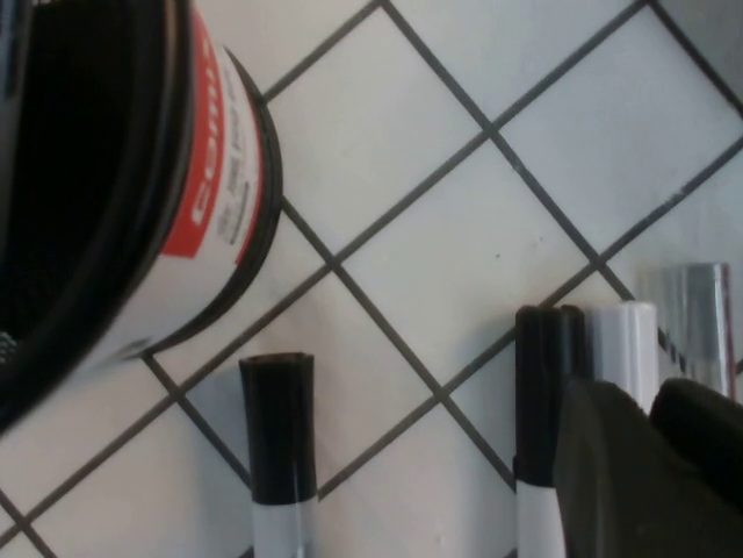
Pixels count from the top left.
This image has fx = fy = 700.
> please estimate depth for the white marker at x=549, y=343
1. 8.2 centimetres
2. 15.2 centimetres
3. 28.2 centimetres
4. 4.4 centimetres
2.
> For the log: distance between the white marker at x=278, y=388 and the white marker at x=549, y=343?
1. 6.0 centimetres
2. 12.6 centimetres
1.
